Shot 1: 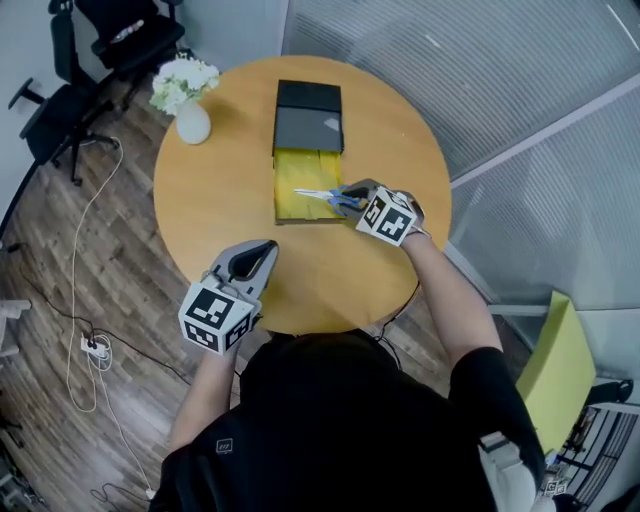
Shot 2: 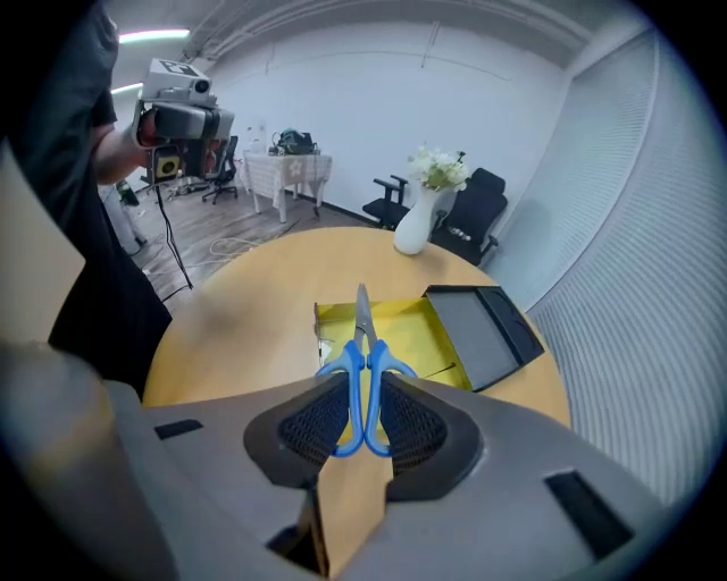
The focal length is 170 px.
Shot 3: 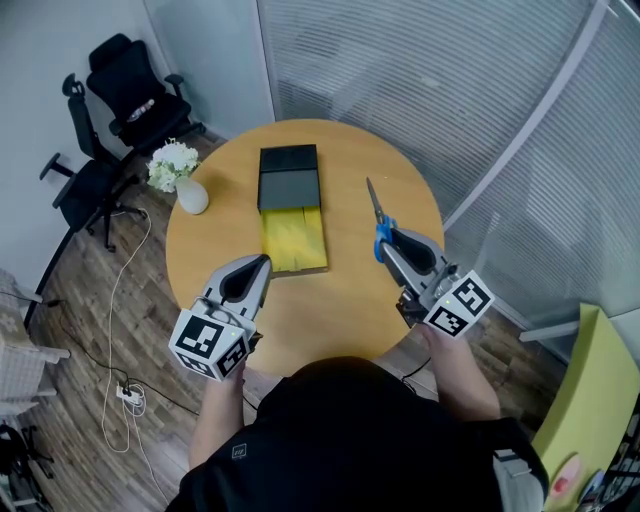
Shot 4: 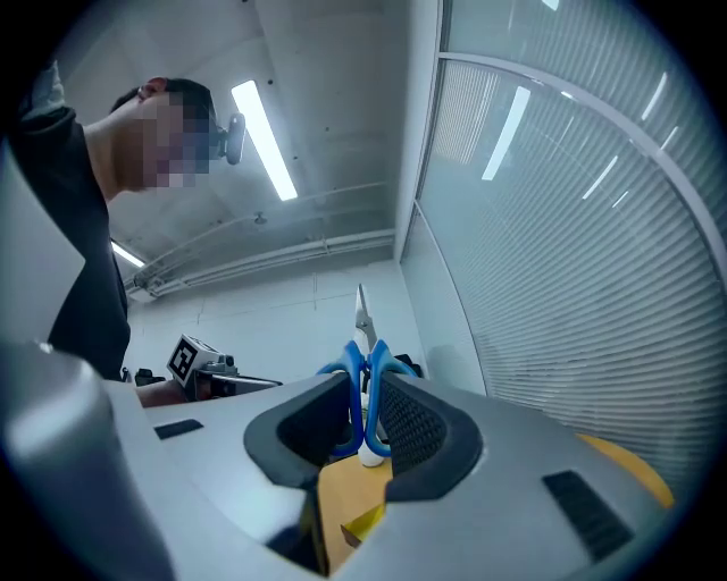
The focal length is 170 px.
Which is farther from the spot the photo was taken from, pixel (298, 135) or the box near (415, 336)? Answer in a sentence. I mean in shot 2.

The more distant is pixel (298, 135).

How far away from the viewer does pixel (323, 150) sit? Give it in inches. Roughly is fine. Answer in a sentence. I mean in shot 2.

It's 77 inches away.

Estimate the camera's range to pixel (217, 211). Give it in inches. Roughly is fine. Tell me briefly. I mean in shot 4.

Looks like 91 inches.

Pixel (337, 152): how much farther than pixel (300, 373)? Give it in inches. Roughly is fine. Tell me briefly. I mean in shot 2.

Just about 66 inches.

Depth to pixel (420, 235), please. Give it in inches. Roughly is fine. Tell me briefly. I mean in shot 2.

Around 19 inches.

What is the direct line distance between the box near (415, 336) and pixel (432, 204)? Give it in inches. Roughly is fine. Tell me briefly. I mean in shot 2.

roughly 14 inches

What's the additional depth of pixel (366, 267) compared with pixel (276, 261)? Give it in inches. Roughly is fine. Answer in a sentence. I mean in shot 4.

I'd say 15 inches.

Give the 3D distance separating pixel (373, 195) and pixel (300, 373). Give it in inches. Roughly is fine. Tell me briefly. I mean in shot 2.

Estimated: 90 inches.

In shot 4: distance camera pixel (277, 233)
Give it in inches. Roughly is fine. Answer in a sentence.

It's 109 inches away.

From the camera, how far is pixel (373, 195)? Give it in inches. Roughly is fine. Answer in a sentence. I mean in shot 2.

The camera is 82 inches from pixel (373, 195).

